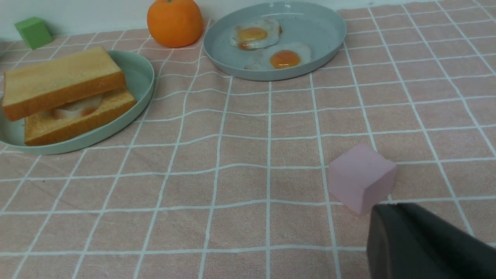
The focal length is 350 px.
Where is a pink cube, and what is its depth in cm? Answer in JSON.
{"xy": [360, 176], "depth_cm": 25.1}
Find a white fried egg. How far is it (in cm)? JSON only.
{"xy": [75, 110], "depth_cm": 37.5}
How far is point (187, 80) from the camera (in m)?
0.44
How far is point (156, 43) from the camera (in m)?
0.52
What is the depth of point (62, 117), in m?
0.37
